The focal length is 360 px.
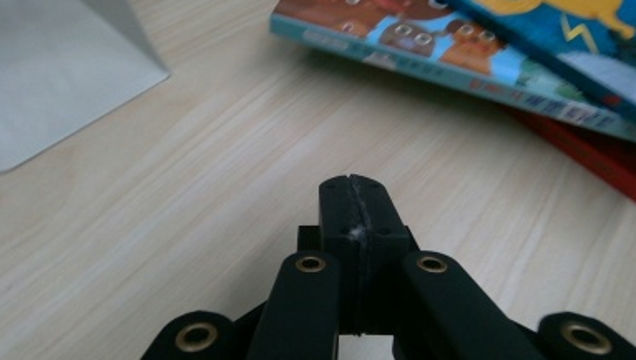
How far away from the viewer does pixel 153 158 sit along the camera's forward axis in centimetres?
15.0

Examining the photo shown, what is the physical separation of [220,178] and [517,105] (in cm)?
13.0

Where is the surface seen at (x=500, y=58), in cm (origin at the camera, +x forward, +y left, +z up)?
(15.7, -8.0, 5.3)

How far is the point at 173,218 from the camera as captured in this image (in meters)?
0.138

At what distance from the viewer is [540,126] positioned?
7.16 inches

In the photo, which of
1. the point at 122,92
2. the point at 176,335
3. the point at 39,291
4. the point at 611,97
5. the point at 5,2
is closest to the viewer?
the point at 176,335

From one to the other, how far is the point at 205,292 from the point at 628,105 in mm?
177

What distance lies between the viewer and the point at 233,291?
127 mm

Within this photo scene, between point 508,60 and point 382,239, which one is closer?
point 382,239

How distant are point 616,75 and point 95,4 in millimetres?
248

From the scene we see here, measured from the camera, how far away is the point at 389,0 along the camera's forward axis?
171 millimetres

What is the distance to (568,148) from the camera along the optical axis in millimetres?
178

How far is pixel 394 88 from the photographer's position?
190mm

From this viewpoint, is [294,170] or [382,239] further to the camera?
[294,170]

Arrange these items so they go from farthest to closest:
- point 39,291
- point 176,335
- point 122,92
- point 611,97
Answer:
point 122,92, point 611,97, point 39,291, point 176,335

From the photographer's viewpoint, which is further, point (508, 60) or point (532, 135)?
point (532, 135)

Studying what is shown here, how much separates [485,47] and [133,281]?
17.2 cm

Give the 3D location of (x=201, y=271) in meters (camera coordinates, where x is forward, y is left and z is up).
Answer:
(0.129, 0.042, -0.033)

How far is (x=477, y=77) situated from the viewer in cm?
15.0

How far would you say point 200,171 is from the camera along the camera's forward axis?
0.491 feet

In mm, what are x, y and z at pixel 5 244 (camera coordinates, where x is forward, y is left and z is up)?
(125, 110, -23)

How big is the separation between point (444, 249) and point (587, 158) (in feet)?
0.307

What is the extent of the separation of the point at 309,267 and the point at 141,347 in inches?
3.08
